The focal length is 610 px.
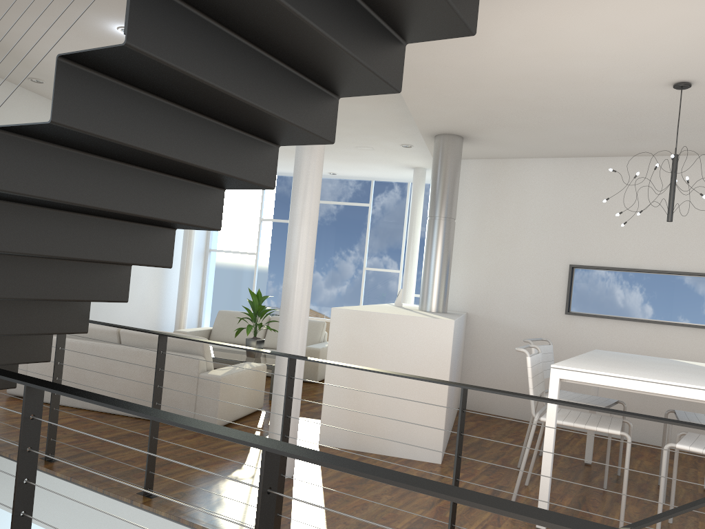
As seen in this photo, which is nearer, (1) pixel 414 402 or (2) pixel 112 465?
(2) pixel 112 465

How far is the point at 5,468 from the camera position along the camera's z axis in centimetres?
303

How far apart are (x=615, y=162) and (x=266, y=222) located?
16.4 feet

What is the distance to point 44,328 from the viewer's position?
2590 mm

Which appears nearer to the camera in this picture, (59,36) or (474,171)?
(59,36)

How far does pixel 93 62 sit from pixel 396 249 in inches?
266

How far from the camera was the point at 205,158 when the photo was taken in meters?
1.97

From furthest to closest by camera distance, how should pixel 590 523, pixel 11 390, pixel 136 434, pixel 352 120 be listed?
pixel 352 120
pixel 11 390
pixel 136 434
pixel 590 523

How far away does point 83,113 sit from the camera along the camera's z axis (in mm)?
1575

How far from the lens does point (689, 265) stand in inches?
179

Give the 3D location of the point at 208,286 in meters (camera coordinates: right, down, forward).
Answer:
(-2.06, 0.08, 8.76)

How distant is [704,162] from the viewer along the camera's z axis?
4.54 m

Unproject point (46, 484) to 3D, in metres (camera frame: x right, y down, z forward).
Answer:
(-1.44, 0.96, 2.87)

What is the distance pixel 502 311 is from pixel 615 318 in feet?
2.93

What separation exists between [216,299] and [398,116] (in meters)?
4.67

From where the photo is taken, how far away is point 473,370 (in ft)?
17.5

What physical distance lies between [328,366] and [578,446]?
1965 millimetres

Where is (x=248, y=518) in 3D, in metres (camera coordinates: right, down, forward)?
(-0.43, 0.98, 2.51)

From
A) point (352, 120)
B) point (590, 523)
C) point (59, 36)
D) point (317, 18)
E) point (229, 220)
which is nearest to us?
point (590, 523)

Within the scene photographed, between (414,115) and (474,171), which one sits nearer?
(414,115)

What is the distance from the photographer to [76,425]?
3.66 m

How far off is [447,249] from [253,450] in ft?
6.90

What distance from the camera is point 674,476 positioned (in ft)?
9.62
